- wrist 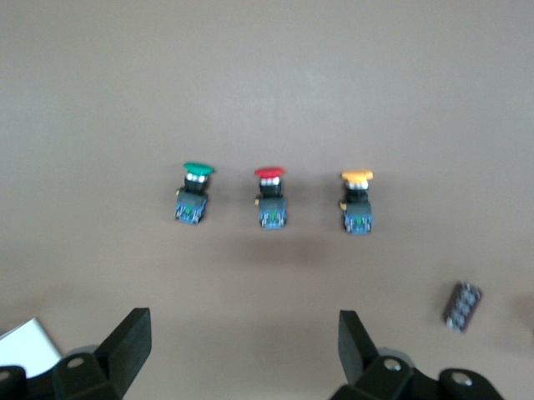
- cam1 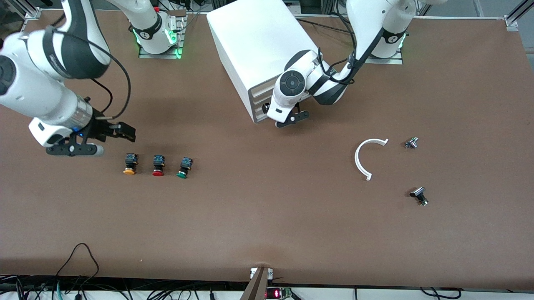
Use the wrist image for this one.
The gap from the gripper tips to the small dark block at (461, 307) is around 0.392 m.
